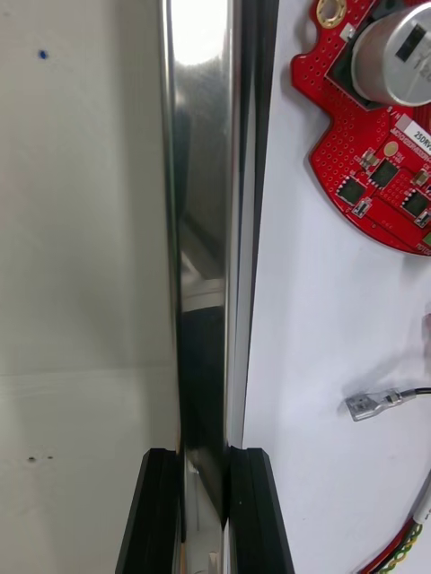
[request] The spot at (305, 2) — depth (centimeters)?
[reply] Approximately 10.3 cm
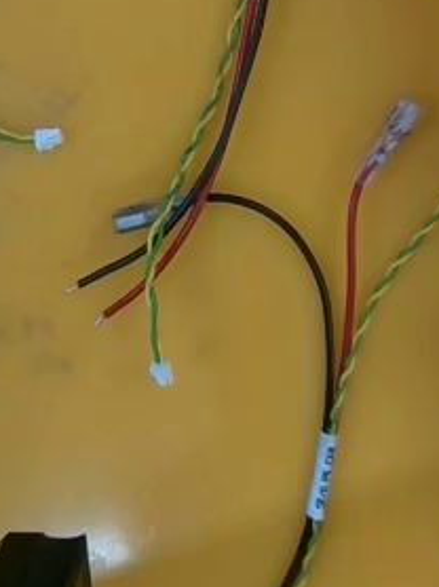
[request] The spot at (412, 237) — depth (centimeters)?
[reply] Approximately 19.6 cm
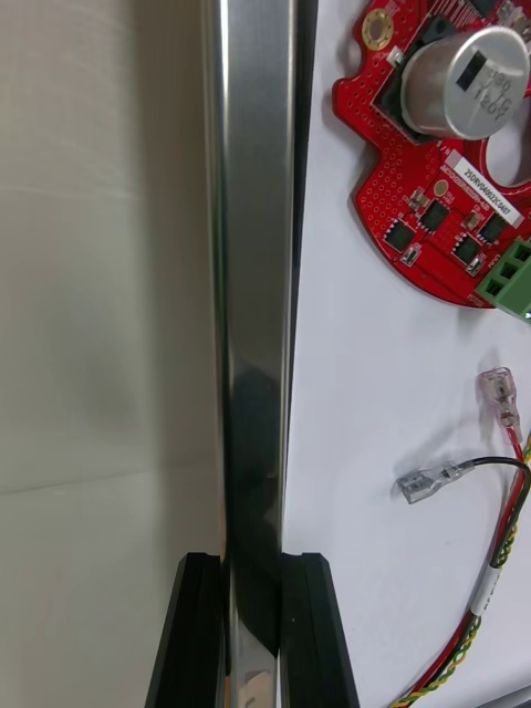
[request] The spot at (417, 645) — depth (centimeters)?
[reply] Approximately 19.3 cm
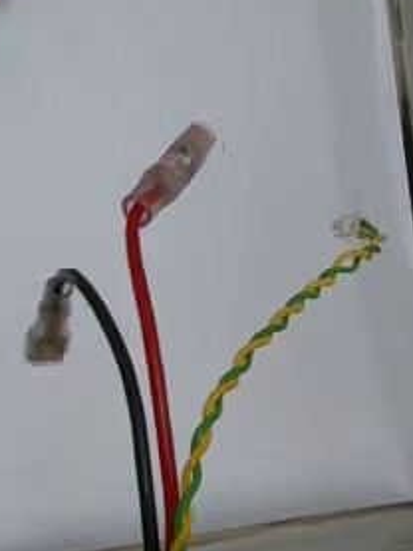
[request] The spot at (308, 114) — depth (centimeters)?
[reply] Approximately 28.8 cm
